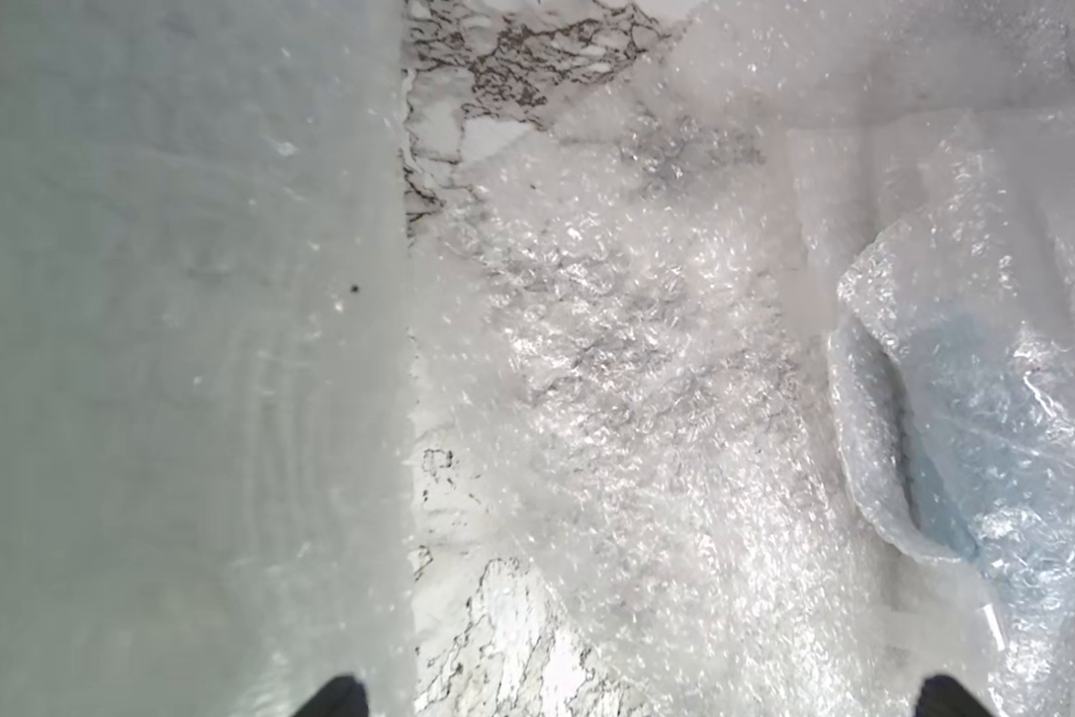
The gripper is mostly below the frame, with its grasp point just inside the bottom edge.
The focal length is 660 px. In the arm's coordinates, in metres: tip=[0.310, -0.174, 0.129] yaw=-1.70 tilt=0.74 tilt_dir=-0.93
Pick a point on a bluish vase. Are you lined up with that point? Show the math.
Bluish vase: at (966, 435)
Spot straight below the gripper: (409, 524)
Error right in the image ≈ 0.202 m
Error up in the image ≈ 0.015 m
Image right, in the arm's axes = (cos(yaw), sin(yaw)) = (cos(-1.70), sin(-1.70)) = (-0.129, -0.992)
Image up, in the arm's axes = (-sin(yaw), cos(yaw)) = (0.992, -0.129)
Move = error right * image right + error up * image up = 0.202 * (-0.129, -0.992) + 0.015 * (0.992, -0.129) = (-0.011, -0.202) m
New position = tip + move = (0.310, -0.174) + (-0.011, -0.202) = (0.299, -0.376) m
Distance to move = sqrt((-0.011)^2 + (-0.202)^2) = 0.202 m
Lined up (within 0.02 m)? 0.202 >= 0.02, so no
